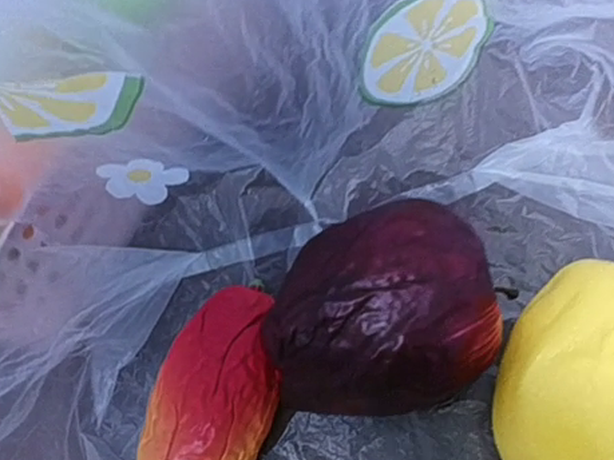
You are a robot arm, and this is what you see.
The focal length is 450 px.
the spot at pixel (476, 183) to the fruit seen at (388, 306) depth separation: 8 centimeters
spatial distance the spot at pixel (294, 238) to the fruit seen at (388, 306): 11 centimeters
lens-to-plastic bag seen at (515, 173) distance: 21 centimeters
